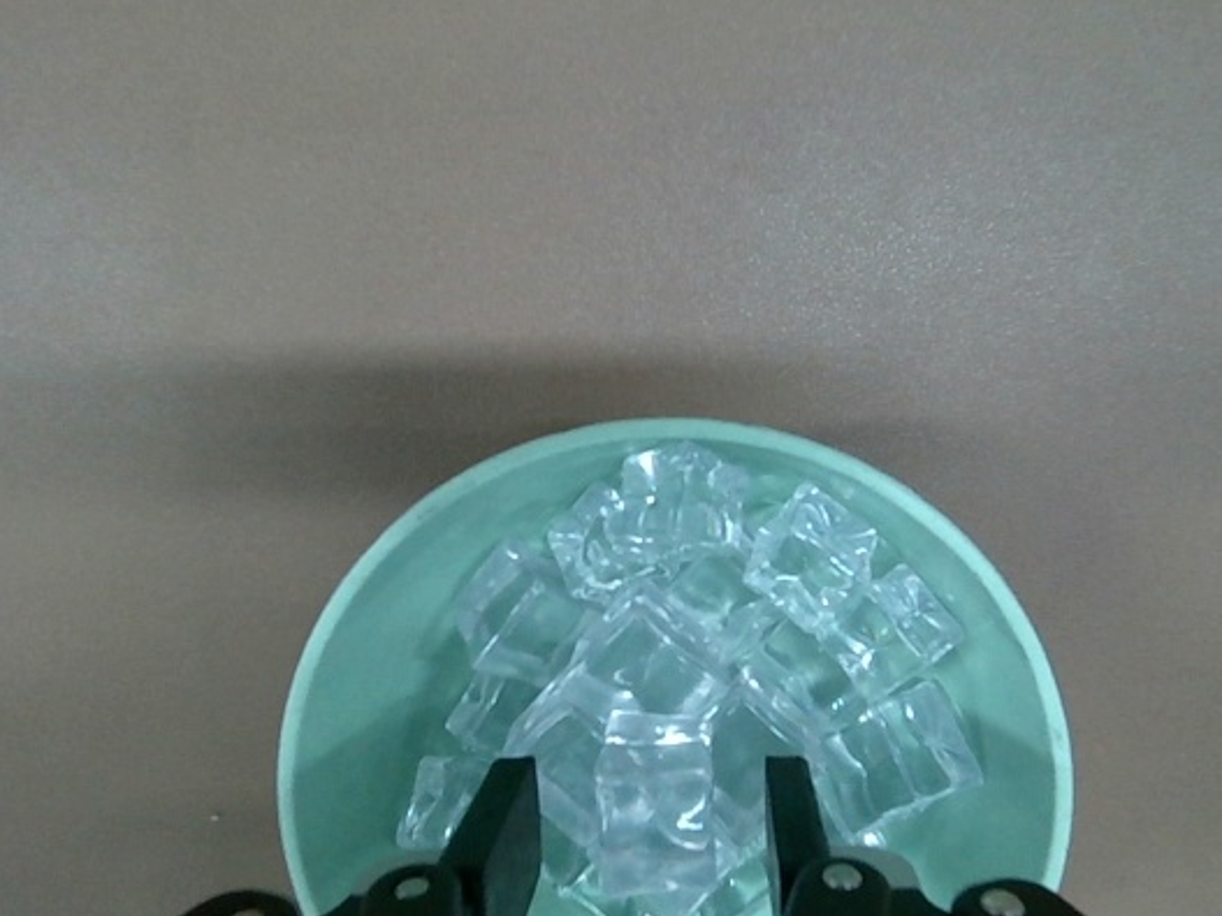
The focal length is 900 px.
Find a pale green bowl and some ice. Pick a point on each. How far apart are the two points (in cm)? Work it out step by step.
Pale green bowl: at (369, 689), depth: about 16.6 cm
Ice: at (812, 550), depth: about 17.0 cm
Difference across the image: about 8.6 cm
Depth difference = 17.0 - 16.6 = 0.4 cm
Straight-line distance = sqrt(difference across the image^2 + depth difference^2) = sqrt(8.6^2 + 0.4^2) = 8.6 cm
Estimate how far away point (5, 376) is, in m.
0.20
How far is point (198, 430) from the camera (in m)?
0.20
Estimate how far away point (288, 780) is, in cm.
15.4
